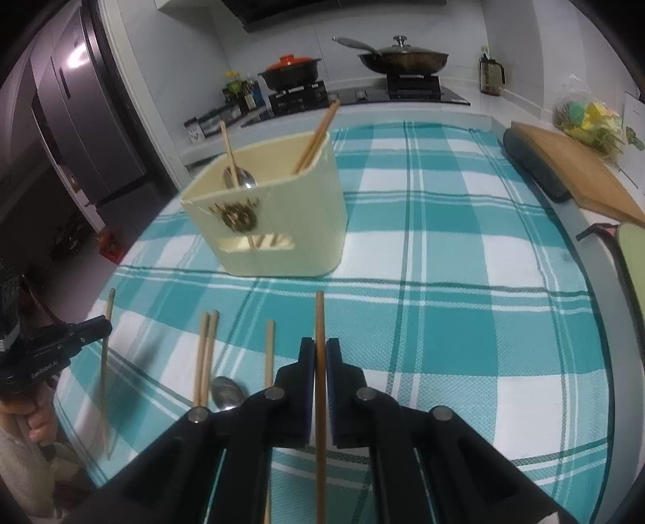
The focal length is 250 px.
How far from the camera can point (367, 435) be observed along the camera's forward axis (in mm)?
62

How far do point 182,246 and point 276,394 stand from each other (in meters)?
0.410

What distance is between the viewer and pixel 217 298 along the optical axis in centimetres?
29.1

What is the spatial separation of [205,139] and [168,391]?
887mm

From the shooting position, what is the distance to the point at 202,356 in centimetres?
23.6

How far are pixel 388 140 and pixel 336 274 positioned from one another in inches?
15.50

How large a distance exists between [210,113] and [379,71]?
63.7 centimetres

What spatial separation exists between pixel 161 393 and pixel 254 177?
0.304 m

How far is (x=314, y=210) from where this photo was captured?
216 mm

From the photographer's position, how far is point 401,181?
0.358m

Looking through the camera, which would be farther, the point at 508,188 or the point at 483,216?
the point at 508,188

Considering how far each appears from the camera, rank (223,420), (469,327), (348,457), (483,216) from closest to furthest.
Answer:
1. (223,420)
2. (348,457)
3. (469,327)
4. (483,216)

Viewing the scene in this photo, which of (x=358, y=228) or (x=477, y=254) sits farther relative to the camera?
(x=358, y=228)

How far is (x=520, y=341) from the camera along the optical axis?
166mm

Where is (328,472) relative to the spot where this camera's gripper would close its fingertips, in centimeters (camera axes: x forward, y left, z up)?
(1.8, -0.7, -11.2)

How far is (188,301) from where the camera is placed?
0.994 feet

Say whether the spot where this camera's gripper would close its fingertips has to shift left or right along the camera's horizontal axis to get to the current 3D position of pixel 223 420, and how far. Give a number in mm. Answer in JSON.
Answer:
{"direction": "left", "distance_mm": 30}

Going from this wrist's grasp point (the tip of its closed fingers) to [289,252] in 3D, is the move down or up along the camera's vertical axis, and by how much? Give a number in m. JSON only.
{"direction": "up", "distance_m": 0.063}

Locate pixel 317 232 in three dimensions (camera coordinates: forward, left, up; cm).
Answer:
(23.3, 0.0, 4.4)

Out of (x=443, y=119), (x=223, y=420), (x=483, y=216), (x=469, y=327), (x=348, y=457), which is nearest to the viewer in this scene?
(x=223, y=420)

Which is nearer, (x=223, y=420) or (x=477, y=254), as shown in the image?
(x=223, y=420)

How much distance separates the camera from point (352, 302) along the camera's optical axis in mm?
244

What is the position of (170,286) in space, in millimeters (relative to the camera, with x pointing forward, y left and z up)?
(333, 227, -12)

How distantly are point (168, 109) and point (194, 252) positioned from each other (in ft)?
2.361

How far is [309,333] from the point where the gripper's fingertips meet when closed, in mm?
105

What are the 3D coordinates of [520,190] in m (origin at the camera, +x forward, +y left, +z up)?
(0.292, -0.339, 0.148)

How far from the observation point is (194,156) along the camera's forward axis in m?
0.730
